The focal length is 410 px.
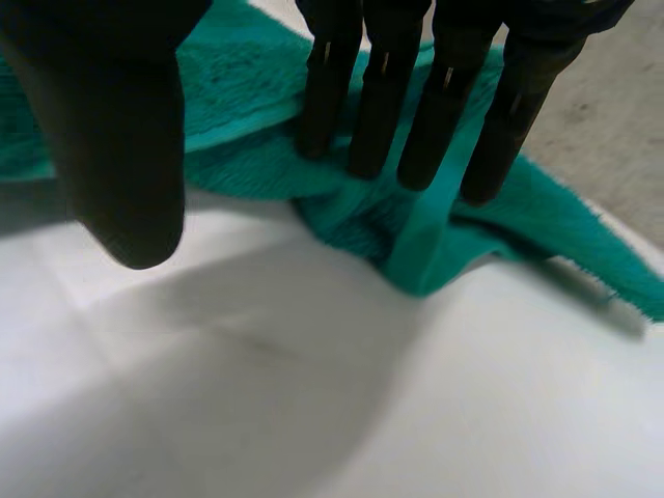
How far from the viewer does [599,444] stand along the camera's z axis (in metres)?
0.175

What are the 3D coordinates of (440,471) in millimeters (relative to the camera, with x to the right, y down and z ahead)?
(37, 75, 134)

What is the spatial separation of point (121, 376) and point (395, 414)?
3.47 inches

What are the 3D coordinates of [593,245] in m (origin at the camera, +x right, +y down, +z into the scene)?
(0.143, 0.000, 0.218)

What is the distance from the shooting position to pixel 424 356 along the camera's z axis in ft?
0.537

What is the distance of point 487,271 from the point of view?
0.727 feet

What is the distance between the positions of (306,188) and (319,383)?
0.076 meters

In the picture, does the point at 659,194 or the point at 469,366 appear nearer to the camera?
the point at 469,366

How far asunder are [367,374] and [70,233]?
11.1 centimetres

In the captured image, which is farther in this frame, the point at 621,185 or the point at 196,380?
the point at 621,185

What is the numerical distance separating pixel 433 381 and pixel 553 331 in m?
0.096

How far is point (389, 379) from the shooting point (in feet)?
0.489

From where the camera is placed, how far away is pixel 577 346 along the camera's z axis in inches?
8.44

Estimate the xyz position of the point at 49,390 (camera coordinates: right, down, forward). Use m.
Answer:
(-0.071, 0.037, 0.104)

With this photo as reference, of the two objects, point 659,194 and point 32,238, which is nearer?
point 32,238

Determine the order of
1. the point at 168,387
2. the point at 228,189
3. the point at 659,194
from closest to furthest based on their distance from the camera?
the point at 168,387, the point at 228,189, the point at 659,194

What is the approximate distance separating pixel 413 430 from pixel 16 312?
12.7 centimetres

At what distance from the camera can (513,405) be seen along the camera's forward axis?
168mm

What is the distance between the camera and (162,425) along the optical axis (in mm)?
109

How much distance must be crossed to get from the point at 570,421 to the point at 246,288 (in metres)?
0.150

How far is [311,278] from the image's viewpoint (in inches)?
6.43

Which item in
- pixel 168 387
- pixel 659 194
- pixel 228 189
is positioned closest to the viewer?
pixel 168 387

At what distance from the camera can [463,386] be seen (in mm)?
162
